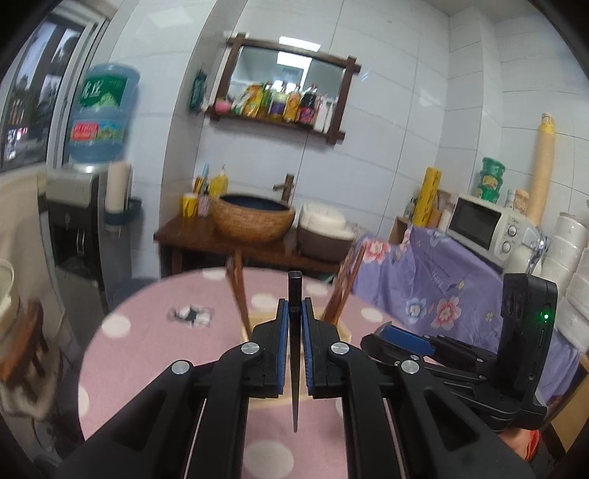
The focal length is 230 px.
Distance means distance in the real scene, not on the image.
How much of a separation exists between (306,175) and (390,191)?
54.7 centimetres

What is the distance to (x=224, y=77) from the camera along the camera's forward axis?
93.8cm

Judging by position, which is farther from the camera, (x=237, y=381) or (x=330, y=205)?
(x=330, y=205)

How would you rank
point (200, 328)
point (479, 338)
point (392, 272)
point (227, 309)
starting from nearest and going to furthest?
point (200, 328), point (227, 309), point (479, 338), point (392, 272)

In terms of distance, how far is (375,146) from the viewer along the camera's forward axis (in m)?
1.194

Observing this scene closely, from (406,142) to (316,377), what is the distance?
4.926 feet

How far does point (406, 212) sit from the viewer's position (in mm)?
1331

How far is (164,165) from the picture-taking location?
2.514 feet

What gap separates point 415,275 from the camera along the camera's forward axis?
3.377ft

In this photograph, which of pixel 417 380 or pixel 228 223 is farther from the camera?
pixel 228 223

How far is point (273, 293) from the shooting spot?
62.5 centimetres

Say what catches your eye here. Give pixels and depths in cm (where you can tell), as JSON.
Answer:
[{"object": "purple floral cloth", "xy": [442, 280], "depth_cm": 87.3}, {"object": "wooden counter", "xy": [206, 240], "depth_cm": 85.3}, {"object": "pink dotted table", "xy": [147, 354], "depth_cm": 31.5}, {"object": "dark chopstick", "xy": [295, 332], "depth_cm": 11.4}, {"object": "water dispenser", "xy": [74, 221]}]

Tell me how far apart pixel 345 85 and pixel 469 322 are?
4.315 feet

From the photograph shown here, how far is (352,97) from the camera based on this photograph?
106.7 cm

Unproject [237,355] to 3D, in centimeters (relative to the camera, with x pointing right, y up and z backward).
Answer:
(-2.1, -4.0, -7.4)

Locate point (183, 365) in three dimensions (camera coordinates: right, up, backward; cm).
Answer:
(-4.0, -4.3, -6.6)

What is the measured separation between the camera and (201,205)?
3.547 ft

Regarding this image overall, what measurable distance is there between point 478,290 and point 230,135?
1397 mm
